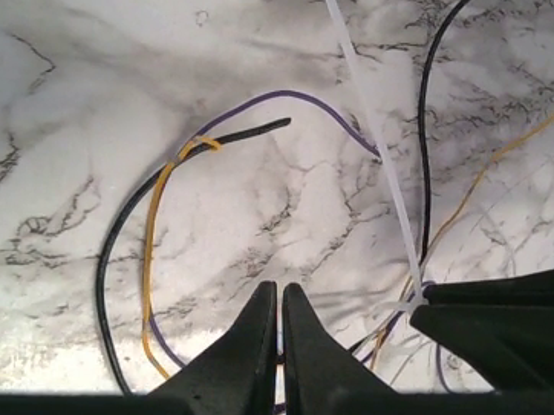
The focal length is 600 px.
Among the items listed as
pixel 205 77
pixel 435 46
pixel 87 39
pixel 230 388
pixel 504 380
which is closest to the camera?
pixel 230 388

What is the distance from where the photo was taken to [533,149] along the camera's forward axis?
0.320 m

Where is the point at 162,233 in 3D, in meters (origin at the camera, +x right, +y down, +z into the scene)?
(-0.039, 0.009, 0.206)

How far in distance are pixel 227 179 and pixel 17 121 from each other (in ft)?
0.239

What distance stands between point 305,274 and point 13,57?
0.135 metres

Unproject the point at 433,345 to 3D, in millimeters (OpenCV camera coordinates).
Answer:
(81, 71, 307)

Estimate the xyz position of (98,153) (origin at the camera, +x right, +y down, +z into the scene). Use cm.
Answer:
(-5.5, -1.7, 18.7)

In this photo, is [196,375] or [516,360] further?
[516,360]

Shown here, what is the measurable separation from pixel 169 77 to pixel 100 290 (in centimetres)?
7.3

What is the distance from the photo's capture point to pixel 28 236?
18.1cm

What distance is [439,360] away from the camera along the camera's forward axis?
1.028 ft

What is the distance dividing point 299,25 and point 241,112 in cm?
3.9

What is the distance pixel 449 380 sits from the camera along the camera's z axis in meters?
0.322

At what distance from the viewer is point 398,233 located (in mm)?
273

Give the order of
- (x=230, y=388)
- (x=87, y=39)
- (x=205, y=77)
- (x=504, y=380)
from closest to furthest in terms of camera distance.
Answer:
(x=230, y=388) < (x=87, y=39) < (x=205, y=77) < (x=504, y=380)

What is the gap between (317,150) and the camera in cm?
23.6

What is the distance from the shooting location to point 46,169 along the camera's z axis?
0.179m

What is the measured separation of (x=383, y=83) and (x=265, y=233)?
8.0 centimetres

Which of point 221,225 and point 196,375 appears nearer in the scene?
point 196,375

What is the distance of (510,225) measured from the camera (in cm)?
32.3

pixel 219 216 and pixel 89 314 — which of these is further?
pixel 219 216

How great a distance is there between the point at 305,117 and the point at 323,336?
0.136m

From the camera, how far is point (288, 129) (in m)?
0.226
